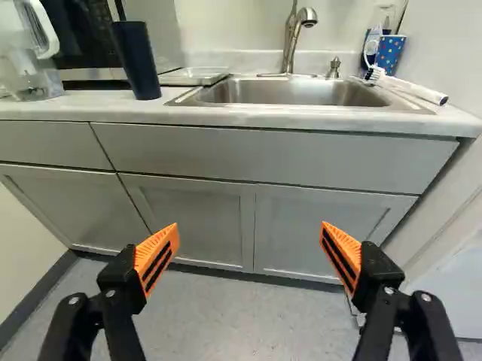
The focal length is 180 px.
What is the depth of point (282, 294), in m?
0.746
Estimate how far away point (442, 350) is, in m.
0.072
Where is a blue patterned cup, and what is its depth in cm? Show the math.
Location: (390, 45)
Opposite edges: (378, 49), (400, 56)
Apparent size = √((400 - 378)² + (56 - 49)²) = 23 px
True size ≈ 7.5 cm
Depth = focal length · true size / apparent size = 180 · 7.5 / 23 = 58.7 cm
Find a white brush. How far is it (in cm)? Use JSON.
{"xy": [375, 75], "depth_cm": 53.4}
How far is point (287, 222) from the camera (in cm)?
52.6
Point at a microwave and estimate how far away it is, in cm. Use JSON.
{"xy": [87, 56], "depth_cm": 51.6}
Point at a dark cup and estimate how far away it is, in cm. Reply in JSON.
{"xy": [129, 34], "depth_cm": 37.1}
